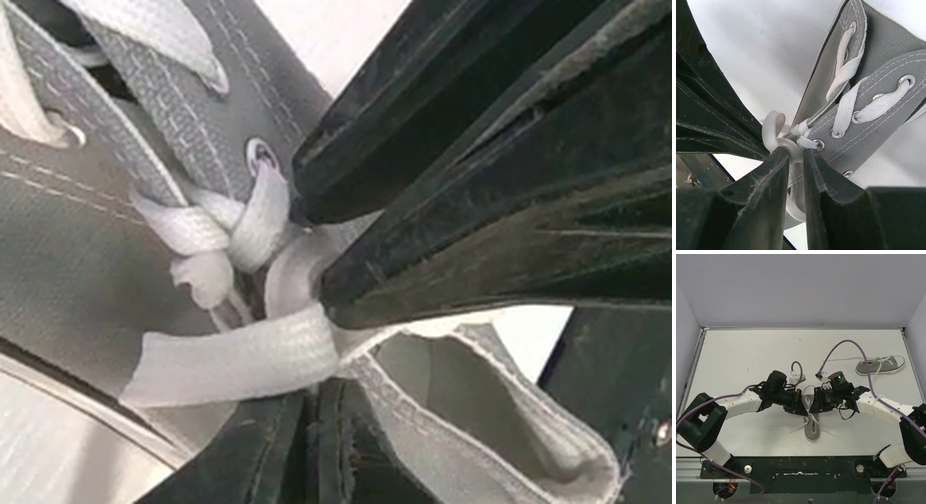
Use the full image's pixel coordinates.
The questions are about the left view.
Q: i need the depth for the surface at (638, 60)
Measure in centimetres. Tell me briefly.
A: Approximately 9.9 centimetres.
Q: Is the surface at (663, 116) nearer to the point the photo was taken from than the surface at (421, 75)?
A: yes
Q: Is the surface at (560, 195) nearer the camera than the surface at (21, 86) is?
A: yes
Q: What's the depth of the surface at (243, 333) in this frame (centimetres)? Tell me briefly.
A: It's about 14.2 centimetres away.
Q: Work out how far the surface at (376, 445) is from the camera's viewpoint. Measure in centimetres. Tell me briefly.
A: The camera is 11.0 centimetres from the surface at (376, 445).
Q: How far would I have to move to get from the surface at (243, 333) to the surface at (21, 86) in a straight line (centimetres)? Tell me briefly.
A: Estimated: 4.5 centimetres.
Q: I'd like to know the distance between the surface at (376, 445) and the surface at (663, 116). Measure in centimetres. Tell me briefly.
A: Roughly 4.7 centimetres in a straight line.
